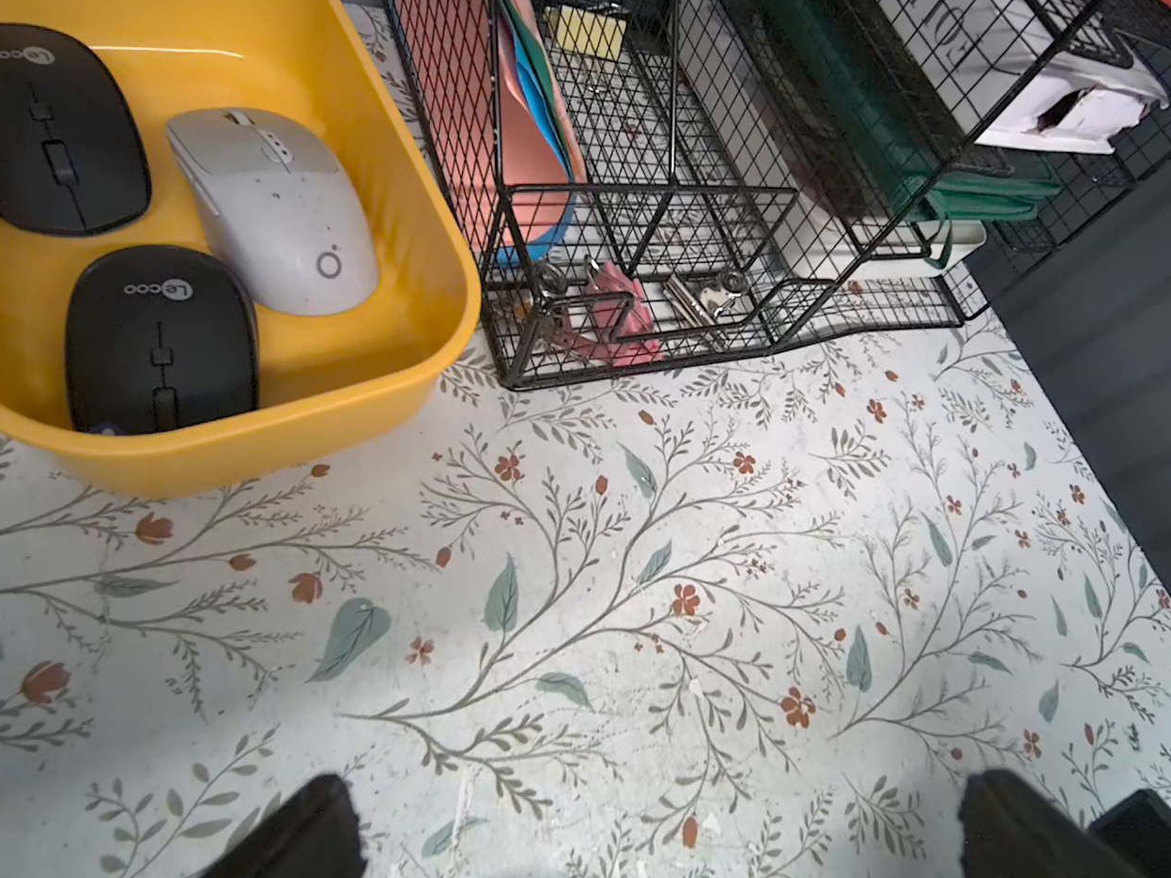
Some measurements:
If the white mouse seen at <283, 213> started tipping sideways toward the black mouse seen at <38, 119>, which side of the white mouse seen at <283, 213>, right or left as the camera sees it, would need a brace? left
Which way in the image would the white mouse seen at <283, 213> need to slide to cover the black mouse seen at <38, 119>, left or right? left
